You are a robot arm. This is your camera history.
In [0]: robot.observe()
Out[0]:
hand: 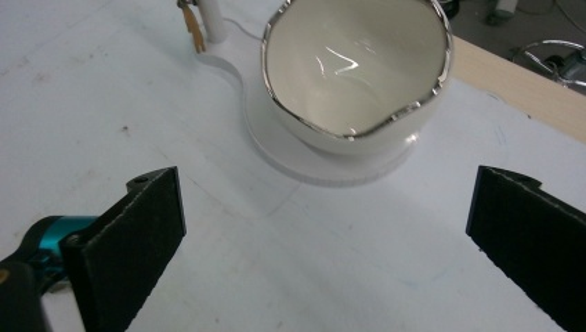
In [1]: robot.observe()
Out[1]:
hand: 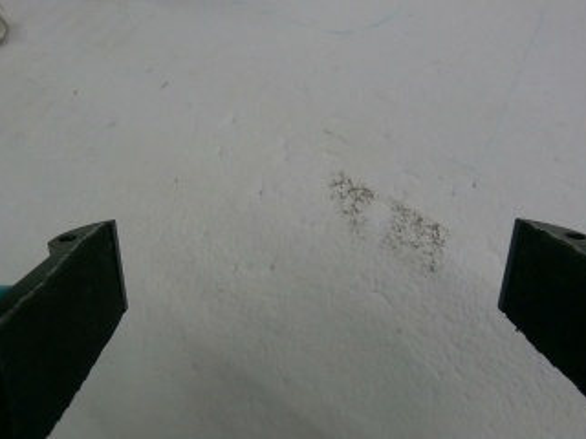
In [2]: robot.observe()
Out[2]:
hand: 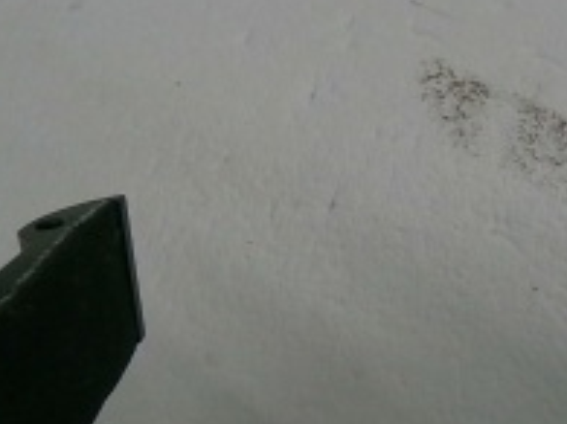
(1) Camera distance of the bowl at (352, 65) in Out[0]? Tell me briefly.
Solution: The bowl at (352, 65) in Out[0] sits about 273 millimetres away.
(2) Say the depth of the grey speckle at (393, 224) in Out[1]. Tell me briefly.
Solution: It's roughly 158 millimetres from the lens.
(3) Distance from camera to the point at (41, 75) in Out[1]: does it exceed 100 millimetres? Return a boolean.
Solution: True
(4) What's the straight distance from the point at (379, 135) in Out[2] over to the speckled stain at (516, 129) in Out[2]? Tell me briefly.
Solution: About 34 millimetres apart.
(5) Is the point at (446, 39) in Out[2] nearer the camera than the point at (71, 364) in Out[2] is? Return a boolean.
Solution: False
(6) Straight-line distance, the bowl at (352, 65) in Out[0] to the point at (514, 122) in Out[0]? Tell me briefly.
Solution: Around 161 millimetres.
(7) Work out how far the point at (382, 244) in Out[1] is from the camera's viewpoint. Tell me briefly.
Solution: The depth is 153 millimetres.
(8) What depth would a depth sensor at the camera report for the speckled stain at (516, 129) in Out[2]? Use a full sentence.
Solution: The camera is 150 millimetres from the speckled stain at (516, 129) in Out[2].
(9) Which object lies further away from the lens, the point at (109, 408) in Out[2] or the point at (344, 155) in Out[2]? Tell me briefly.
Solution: The point at (344, 155) in Out[2] is deeper.
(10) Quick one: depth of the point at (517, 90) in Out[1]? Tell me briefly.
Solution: Roughly 196 millimetres from the viewpoint.
